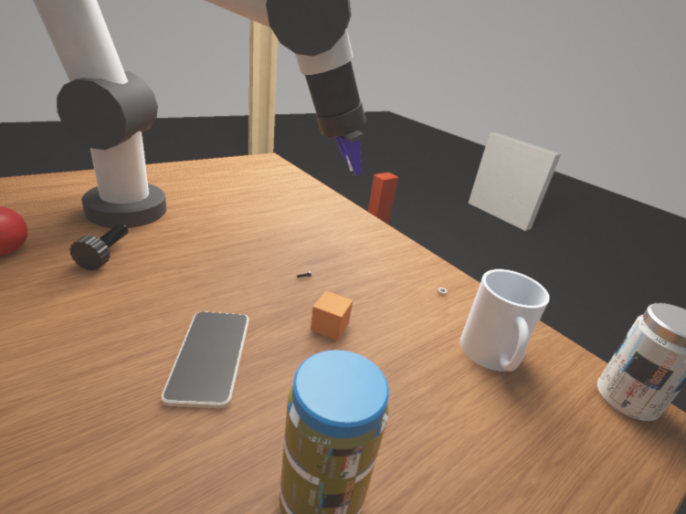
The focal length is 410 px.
From the camera, how far is the jar at column 332, row 440? Use mm.
Answer:
258 mm
Looking at this photo, is the phone at column 207, row 361 farther from the camera than the bolt at column 96, row 248? Return a boolean.
Answer:
False
What's the distance to the point at column 102, row 165 from the camera position? Use mm.
Answer:
661 mm
Is the point at column 189, row 163 at a shallower depth than the block at column 331, row 315? Return a boolean.
Answer:
False
